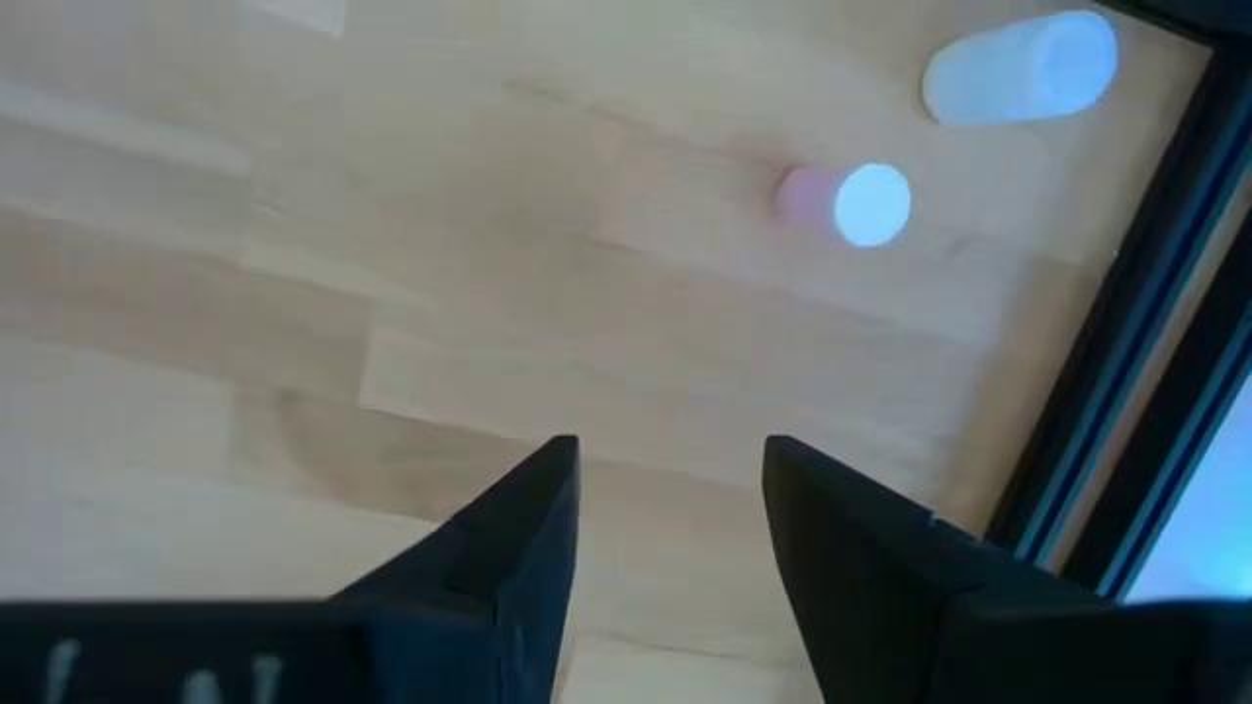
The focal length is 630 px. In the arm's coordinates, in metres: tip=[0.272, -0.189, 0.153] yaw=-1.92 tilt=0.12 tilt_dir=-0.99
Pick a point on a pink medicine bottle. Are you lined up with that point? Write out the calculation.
Pink medicine bottle: at (863, 206)
Where the gripper would land: (622, 288)
Offset right in the picture ≈ 0.078 m
Offset up in the picture ≈ 0.036 m
Picture right, in the arm's axes = (cos(yaw), sin(yaw)) = (cos(-1.92), sin(-1.92)) = (-0.342, -0.940)
Picture up, in the arm's axes = (-sin(yaw), cos(yaw)) = (0.940, -0.342)
Move = offset right × picture right + offset up × picture up = 0.078 × (-0.342, -0.940) + 0.036 × (0.940, -0.342) = (0.007, -0.086) m
Target = tip + move = (0.272, -0.189) + (0.007, -0.086) = (0.279, -0.275) m
Distance to move = √(0.007² + (-0.086)²) = 0.086 m
Lined up (within 0.02 m)? 0.086 ≥ 0.02, so no
